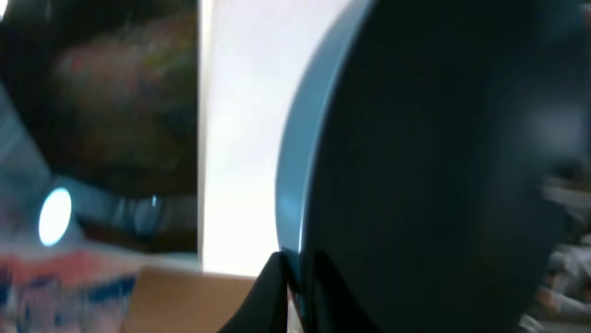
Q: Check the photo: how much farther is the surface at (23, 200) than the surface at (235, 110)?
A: Approx. 0.571 meters
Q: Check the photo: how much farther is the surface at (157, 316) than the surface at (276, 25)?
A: Approx. 0.646 meters
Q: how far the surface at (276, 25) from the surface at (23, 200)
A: Approx. 1.347 meters
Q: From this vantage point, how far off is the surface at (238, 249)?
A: Approx. 1.149 meters
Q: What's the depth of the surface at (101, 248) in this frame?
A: Approx. 1.253 meters
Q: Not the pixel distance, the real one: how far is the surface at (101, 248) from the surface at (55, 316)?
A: Approx. 0.271 meters
